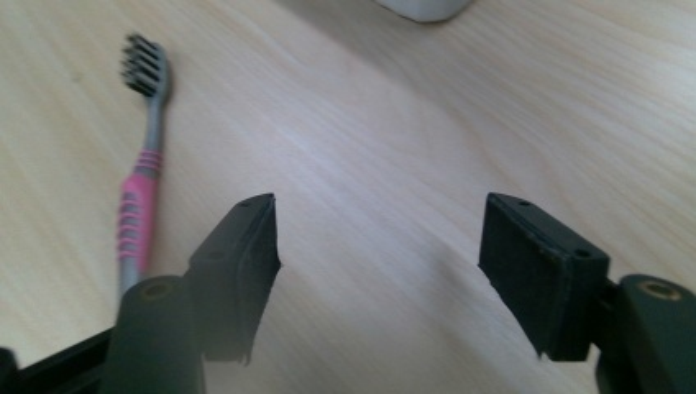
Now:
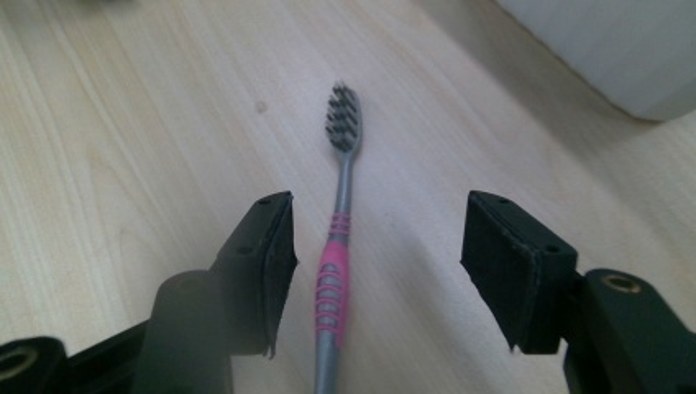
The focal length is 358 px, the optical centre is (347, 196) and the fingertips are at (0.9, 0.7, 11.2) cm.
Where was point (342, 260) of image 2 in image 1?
[146, 189]
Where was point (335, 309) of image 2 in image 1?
[139, 236]
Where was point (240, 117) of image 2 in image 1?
[56, 89]
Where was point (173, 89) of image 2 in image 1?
out of view
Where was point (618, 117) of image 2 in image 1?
[406, 25]
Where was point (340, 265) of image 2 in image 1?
[143, 193]
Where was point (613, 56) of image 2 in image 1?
out of view
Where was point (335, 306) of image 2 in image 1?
[138, 233]
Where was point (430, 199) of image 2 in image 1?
[240, 125]
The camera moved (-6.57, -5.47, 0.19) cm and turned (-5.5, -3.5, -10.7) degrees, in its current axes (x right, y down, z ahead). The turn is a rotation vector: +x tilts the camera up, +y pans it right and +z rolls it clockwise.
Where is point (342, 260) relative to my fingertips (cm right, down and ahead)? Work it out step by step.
In image 1: (146, 189)
Lens distortion: small
With the camera's turn undone = (146, 189) rotated by (5.5, 3.5, 10.7) degrees = (179, 121)
Disparity in x = 179 − 342 = -163 px
Pixels from centre = 179 − 347 = -168 px
Depth = (focal length × move right − pixels from centre × move ahead) ÷ disparity = (358 × (-6.57) − (-168) × 0.19) ÷ (-163) = (-2352.06 − (-31.92)) ÷ (-163) = -2320.14 ÷ (-163) = 14.2 cm
Right of the camera = (x − centre x) × depth ÷ focal length = (342 − 347) × 14.2 ÷ 358 = -0.2 cm
Down from the camera = (y − centre y) × depth ÷ focal length = (260 − 196) × 14.2 ÷ 358 = 2.5 cm
Offset = (right, down, depth) − fingertips = (-0.2, 2.5, 14.2) − (0.9, 0.7, 11.2) = (-1.1, 1.8, 3.0) cm
If I closed now, would that point be between the fingertips? no
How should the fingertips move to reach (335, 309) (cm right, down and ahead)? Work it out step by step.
In image 1: (139, 236)
Lens distortion: small
With the camera's turn undone = (139, 236) rotated by (5.5, 3.5, 10.7) degrees = (167, 165)
Disparity in x = 167 − 335 = -168 px
Pixels from centre = 167 − 347 = -180 px
Depth = (focal length × move right − pixels from centre × move ahead) ÷ disparity = (358 × (-6.57) − (-180) × 0.19) ÷ (-168) = (-2352.06 − (-34.2)) ÷ (-168) = -2317.86 ÷ (-168) = 13.8 cm
Right of the camera = (x − centre x) × depth ÷ focal length = (335 − 347) × 13.8 ÷ 358 = -0.5 cm
Down from the camera = (y − centre y) × depth ÷ focal length = (309 − 196) × 13.8 ÷ 358 = 4.4 cm
Offset = (right, down, depth) − fingertips = (-0.5, 4.4, 13.8) − (0.9, 0.7, 11.2) = (-1.4, 3.7, 2.6) cm
If I closed now, would that point be between the fingertips? no
